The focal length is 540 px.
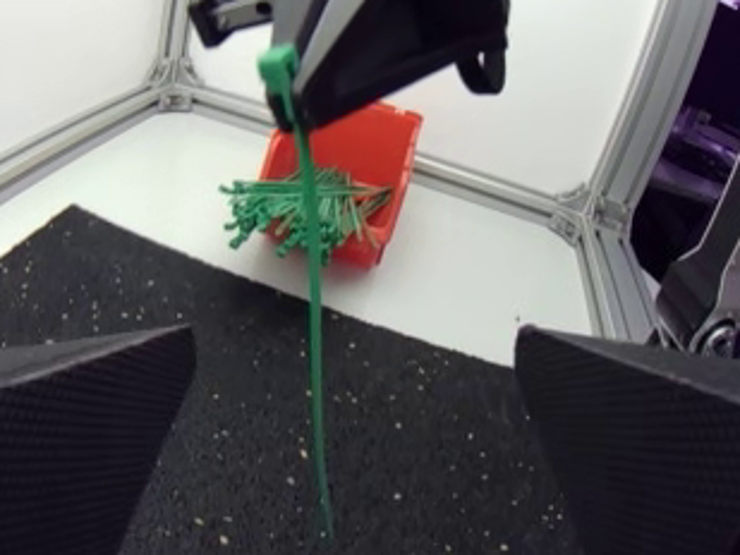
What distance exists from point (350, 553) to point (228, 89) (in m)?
0.729

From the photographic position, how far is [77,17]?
1.819 feet

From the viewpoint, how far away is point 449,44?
14.4 cm

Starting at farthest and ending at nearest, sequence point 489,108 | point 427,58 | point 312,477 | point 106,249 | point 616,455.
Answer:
point 489,108, point 106,249, point 312,477, point 427,58, point 616,455

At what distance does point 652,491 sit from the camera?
0.064 metres

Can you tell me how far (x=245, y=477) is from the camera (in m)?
0.343

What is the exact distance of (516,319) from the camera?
0.582 m

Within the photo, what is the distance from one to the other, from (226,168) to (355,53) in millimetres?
613

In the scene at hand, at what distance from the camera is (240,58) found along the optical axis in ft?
2.585

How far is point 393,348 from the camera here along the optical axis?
485 mm

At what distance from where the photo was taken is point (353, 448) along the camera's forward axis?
1.272ft

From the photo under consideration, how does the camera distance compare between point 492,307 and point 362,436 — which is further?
point 492,307

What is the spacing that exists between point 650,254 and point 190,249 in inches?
40.34

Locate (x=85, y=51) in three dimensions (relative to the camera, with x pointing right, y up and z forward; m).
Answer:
(-0.377, 0.286, 0.598)

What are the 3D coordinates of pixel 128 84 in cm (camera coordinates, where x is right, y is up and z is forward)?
(-36.9, 28.4, 72.8)

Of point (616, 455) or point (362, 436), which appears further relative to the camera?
point (362, 436)

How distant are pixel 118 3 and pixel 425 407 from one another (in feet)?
2.102

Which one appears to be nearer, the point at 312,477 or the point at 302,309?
the point at 312,477

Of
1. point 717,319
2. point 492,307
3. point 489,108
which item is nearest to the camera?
point 717,319

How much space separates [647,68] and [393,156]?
1.252ft

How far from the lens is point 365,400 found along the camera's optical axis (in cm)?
42.9

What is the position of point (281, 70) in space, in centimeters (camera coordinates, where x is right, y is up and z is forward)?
(-1.7, 3.9, 9.7)

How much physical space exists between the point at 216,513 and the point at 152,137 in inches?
22.61
